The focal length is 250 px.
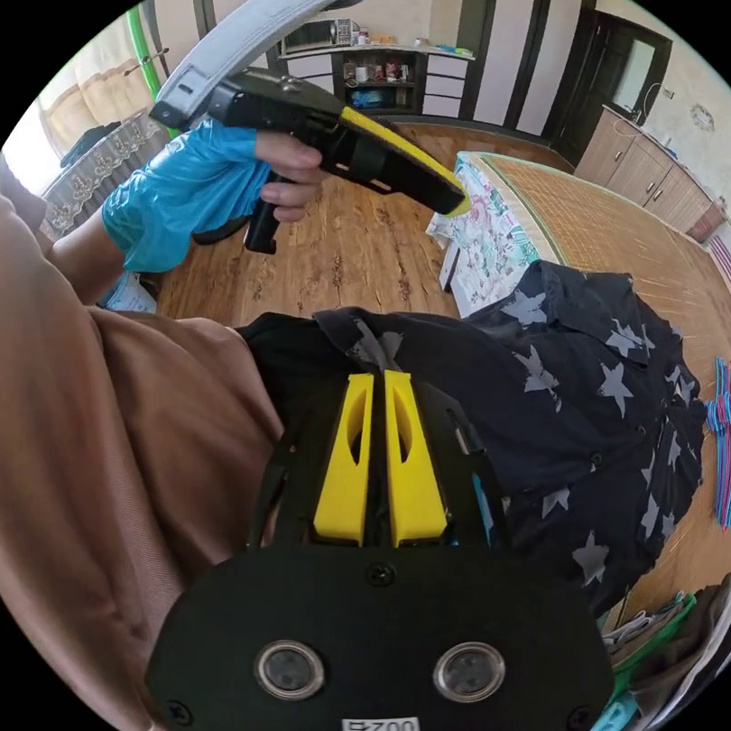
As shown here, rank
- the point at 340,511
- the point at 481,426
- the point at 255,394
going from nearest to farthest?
the point at 340,511, the point at 255,394, the point at 481,426

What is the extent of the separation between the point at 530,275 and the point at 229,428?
0.48m

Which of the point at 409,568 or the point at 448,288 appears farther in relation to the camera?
the point at 448,288

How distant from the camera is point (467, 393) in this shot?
8.57 inches

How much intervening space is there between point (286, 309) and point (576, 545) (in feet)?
3.75

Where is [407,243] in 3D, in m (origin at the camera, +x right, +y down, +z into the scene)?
(0.202, -0.612, 1.172)

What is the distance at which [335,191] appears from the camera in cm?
138.1

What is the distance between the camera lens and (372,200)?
52.02 inches

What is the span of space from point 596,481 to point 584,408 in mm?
102

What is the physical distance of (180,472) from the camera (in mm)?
103

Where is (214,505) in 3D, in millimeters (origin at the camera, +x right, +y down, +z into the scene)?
(-80, 71, 106)

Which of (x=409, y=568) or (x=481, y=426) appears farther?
(x=481, y=426)

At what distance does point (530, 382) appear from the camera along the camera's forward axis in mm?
230

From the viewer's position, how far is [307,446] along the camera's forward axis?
79mm

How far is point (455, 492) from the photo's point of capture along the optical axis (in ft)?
0.21

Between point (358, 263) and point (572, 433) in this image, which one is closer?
point (572, 433)

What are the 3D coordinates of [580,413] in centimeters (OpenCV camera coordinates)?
(27.2, 5.8, 24.4)

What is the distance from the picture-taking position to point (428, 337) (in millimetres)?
228

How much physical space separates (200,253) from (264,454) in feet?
5.24

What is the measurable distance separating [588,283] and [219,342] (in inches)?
21.43

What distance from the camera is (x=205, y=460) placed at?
117 mm

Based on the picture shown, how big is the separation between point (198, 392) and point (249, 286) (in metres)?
1.14

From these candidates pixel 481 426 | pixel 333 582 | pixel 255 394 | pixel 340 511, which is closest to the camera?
pixel 333 582
